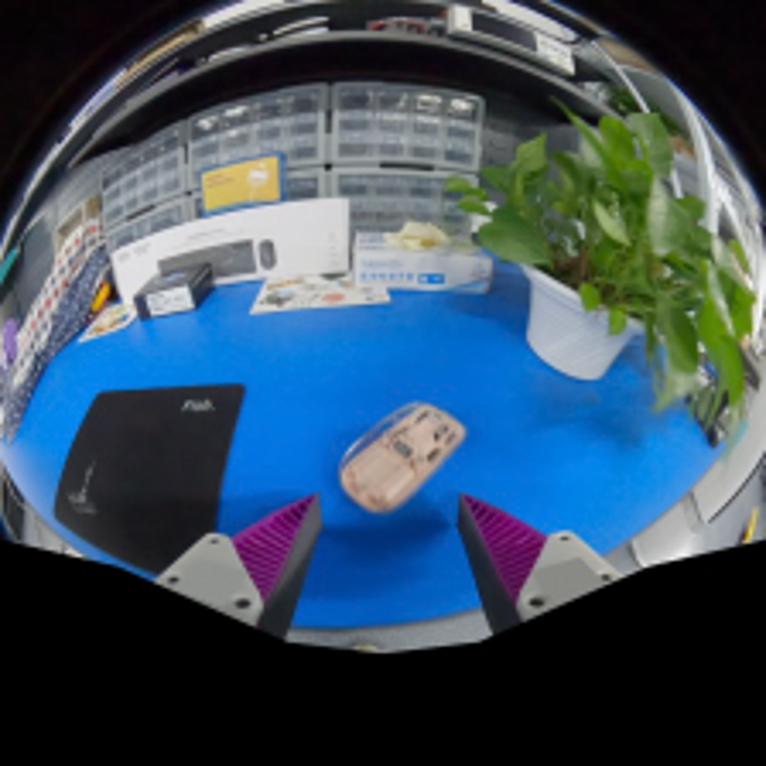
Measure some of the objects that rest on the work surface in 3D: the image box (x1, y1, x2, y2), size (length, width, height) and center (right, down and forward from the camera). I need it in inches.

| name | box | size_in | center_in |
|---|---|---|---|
| beige computer mouse | [342, 404, 465, 513] | [4.1, 2.5, 0.7] | [0.5, 2.1, 9.1] |

